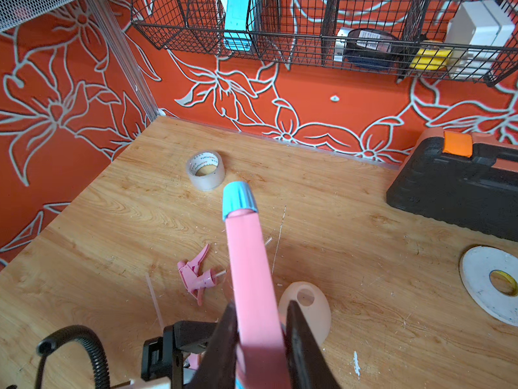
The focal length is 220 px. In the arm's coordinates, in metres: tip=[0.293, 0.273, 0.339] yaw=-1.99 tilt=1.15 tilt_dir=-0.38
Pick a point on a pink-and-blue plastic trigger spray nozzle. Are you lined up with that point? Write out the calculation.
Pink-and-blue plastic trigger spray nozzle: pixel (249, 256)
Where the gripper would land if lowered vertically: (264, 313)
Gap right in the image ≈ -0.005 m
Gap up in the image ≈ 0.016 m
Image right, in the arm's axes = (cos(yaw), sin(yaw)) = (cos(-1.99), sin(-1.99)) = (-0.407, -0.913)
Image up, in the arm's axes = (-sin(yaw), cos(yaw)) = (0.913, -0.407)
Move = gap right × image right + gap up × image up = -0.005 × (-0.407, -0.913) + 0.016 × (0.913, -0.407) = (0.017, -0.002) m
Target = tip + move = (0.293, 0.273) + (0.017, -0.002) = (0.310, 0.271) m
Length of the move = √(0.017² + (-0.002)²) = 0.017 m
Lined up (within 0.02 m)? 0.017 < 0.02, so yes
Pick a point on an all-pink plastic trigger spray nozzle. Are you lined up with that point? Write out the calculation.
All-pink plastic trigger spray nozzle: pixel (195, 272)
Where the gripper would land if lowered vertically: (264, 313)
Gap right in the image ≈ -0.166 m
Gap up in the image ≈ 0.130 m
Image right, in the arm's axes = (cos(yaw), sin(yaw)) = (cos(-1.99), sin(-1.99)) = (-0.407, -0.913)
Image up, in the arm's axes = (-sin(yaw), cos(yaw)) = (0.913, -0.407)
Move = gap right × image right + gap up × image up = -0.166 × (-0.407, -0.913) + 0.130 × (0.913, -0.407) = (0.186, 0.099) m
Target = tip + move = (0.293, 0.273) + (0.186, 0.099) = (0.479, 0.372) m
Length of the move = √(0.186² + 0.099²) = 0.211 m
Lined up (within 0.02 m)? 0.211 ≥ 0.02, so no
